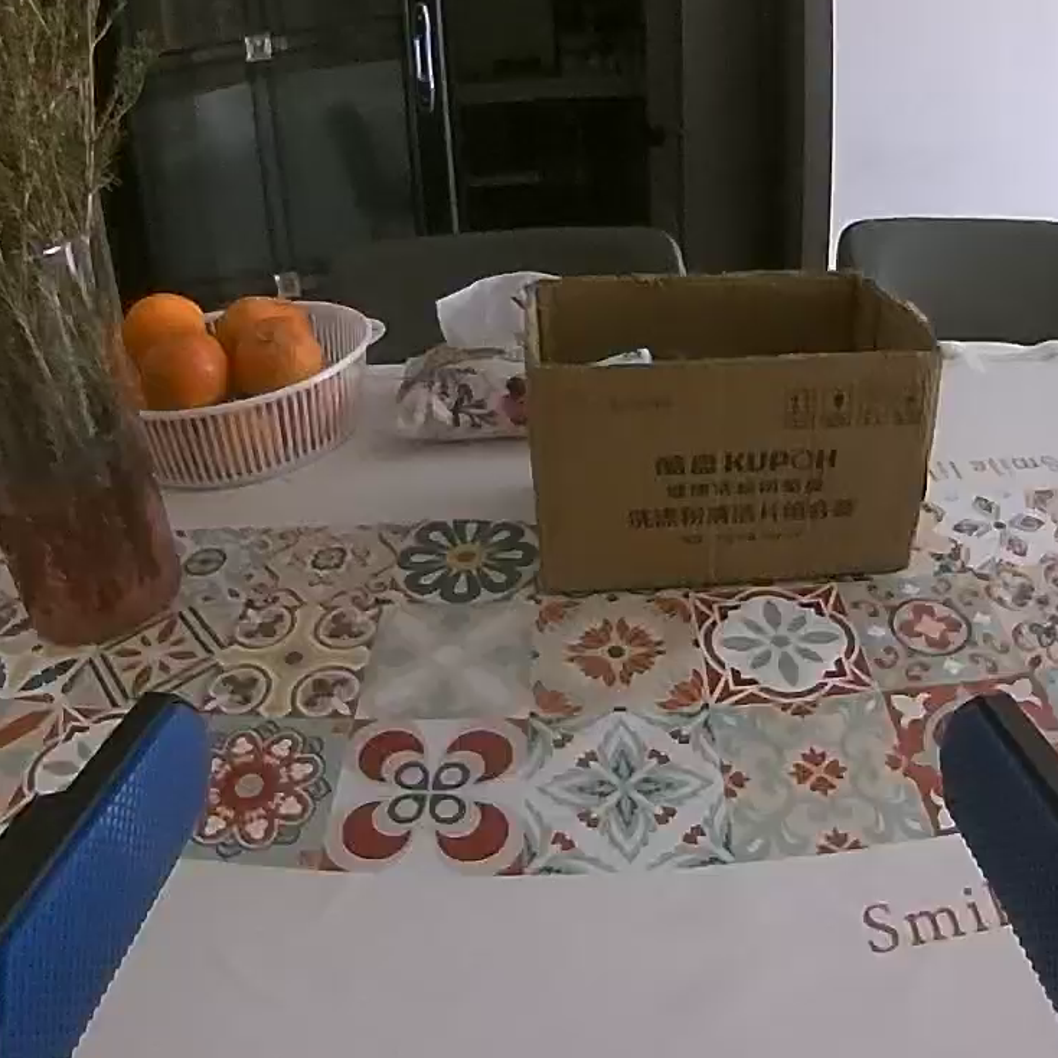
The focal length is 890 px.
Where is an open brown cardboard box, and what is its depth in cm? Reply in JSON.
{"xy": [731, 451], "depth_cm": 48.2}
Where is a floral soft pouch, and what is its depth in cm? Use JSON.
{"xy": [460, 394], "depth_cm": 69.5}
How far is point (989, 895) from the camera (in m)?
0.316
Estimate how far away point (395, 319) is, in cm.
87.9
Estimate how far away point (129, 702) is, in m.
0.449
